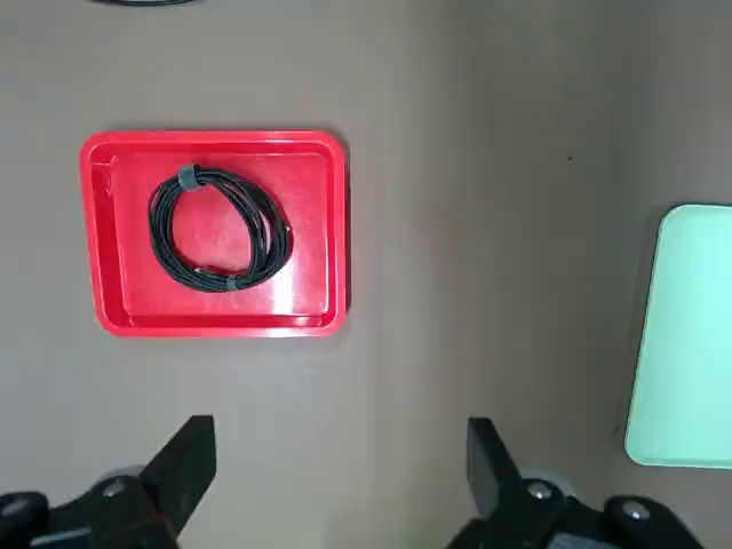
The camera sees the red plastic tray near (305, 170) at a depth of 58 centimetres.
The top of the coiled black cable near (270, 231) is 5 centimetres above the table.
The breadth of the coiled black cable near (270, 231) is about 18 centimetres.
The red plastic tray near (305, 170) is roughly 33 centimetres across.
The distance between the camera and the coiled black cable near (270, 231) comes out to 56 centimetres.
